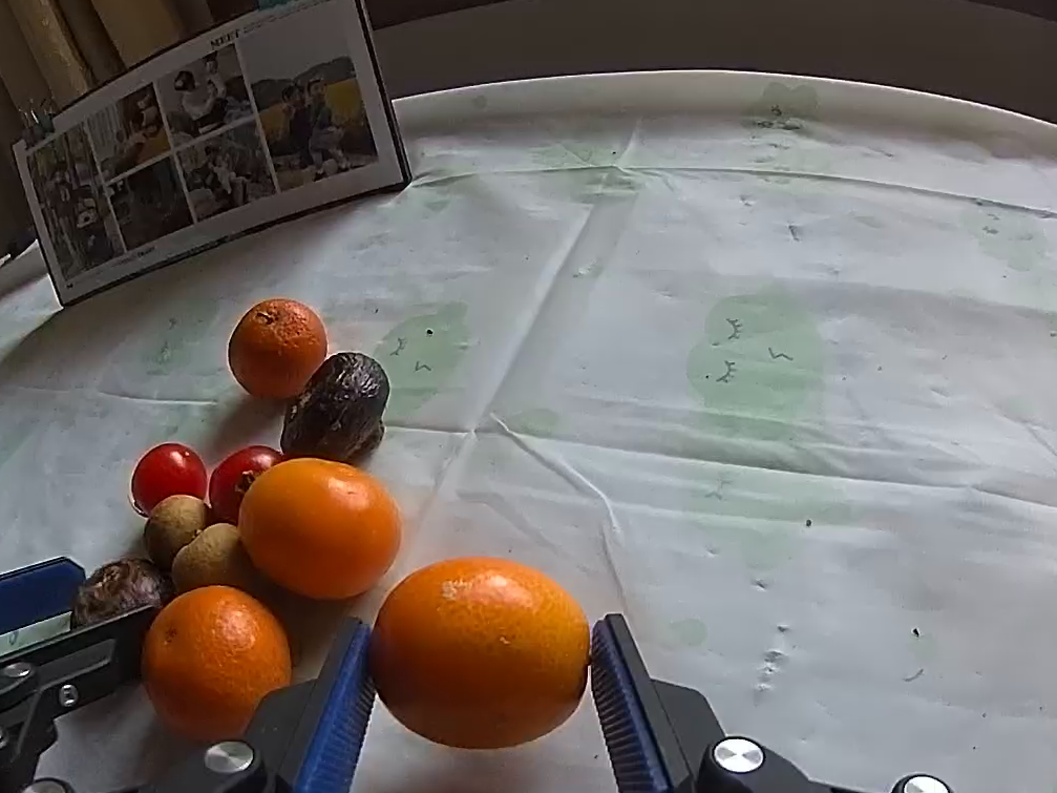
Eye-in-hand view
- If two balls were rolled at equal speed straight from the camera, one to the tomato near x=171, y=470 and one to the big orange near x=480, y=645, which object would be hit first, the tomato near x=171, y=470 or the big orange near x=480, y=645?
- the big orange
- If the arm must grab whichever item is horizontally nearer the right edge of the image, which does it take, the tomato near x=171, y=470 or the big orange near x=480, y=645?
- the big orange
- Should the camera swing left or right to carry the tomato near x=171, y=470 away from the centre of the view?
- right
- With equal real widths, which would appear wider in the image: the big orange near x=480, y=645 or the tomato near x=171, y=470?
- the big orange
